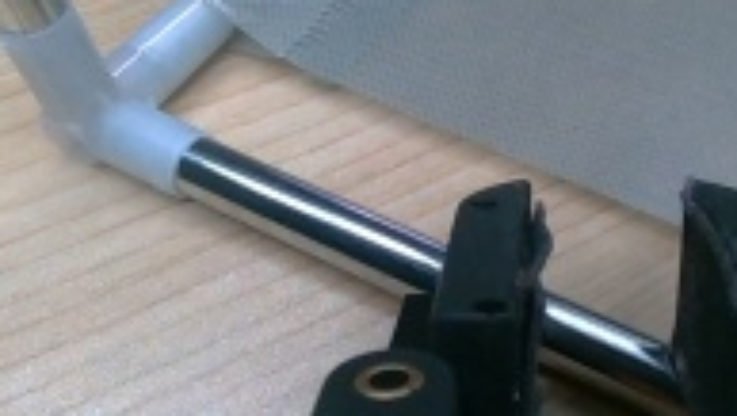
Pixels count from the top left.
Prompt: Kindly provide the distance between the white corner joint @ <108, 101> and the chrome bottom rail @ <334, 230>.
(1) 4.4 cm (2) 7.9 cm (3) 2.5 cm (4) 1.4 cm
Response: 1

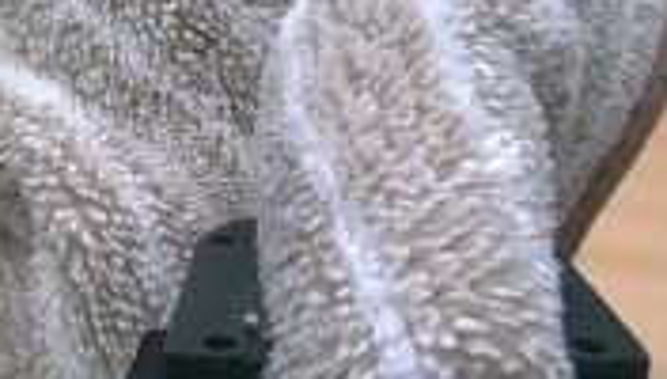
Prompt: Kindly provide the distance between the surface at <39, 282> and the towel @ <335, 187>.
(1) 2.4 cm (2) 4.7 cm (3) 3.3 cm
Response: 2

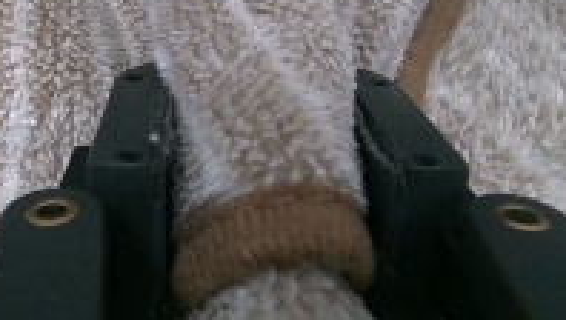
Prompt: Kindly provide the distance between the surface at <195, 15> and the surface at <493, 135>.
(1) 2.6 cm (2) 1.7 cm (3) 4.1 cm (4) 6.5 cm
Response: 4

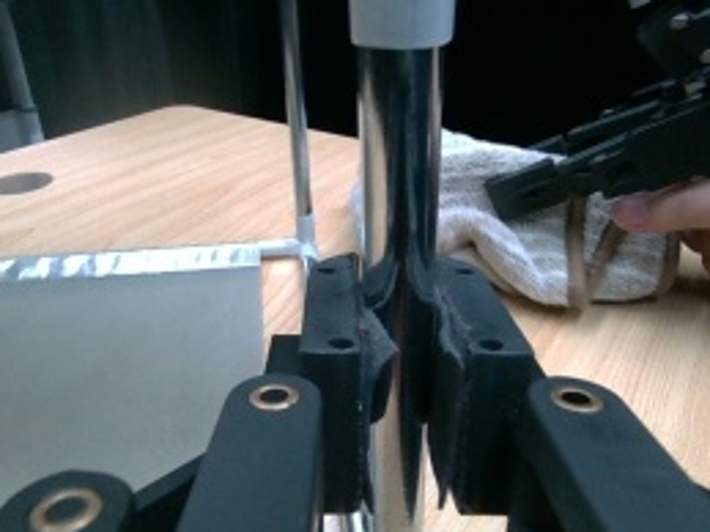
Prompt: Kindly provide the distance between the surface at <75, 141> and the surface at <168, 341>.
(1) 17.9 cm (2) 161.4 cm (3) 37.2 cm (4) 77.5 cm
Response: 3

